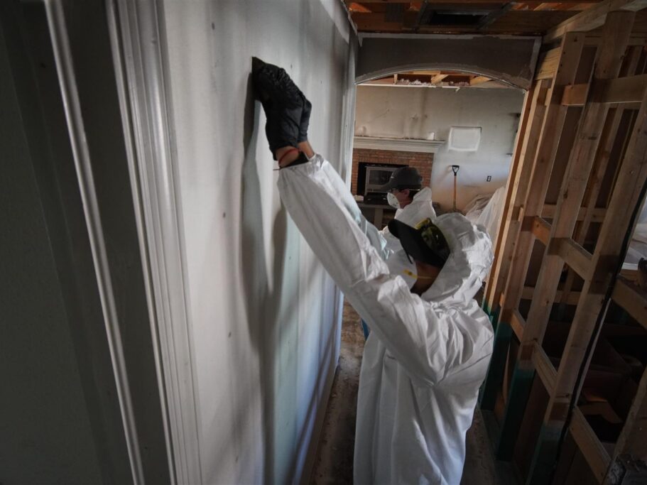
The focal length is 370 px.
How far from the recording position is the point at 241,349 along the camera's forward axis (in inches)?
34.0

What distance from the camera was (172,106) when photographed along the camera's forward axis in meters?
0.48

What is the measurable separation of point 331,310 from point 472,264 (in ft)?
3.89

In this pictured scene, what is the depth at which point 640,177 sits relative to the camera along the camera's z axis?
1239 mm

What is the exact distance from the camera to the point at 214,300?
689 millimetres

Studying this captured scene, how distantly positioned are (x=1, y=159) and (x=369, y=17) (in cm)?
202

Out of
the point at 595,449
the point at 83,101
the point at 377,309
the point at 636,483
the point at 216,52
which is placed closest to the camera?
the point at 83,101

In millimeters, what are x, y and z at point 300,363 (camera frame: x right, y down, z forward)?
(-94, 504, 1544)

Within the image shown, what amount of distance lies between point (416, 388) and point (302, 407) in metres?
0.61

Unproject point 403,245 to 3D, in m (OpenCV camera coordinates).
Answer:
(0.29, 0.01, 1.32)

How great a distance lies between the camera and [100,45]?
37 cm

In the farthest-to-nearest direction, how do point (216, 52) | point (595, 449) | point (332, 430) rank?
1. point (332, 430)
2. point (595, 449)
3. point (216, 52)

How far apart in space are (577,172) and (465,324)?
3.19 ft

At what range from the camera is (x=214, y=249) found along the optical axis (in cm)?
67

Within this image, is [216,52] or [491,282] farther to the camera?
[491,282]

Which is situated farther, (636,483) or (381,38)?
(381,38)

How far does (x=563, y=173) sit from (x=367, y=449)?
6.79 ft

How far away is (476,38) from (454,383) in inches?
80.8

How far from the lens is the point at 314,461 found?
79.9 inches

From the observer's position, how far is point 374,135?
251 inches

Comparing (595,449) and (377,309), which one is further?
(595,449)

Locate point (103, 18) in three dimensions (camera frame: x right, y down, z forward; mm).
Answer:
(-215, -219, 365)

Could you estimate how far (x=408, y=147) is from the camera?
632 centimetres
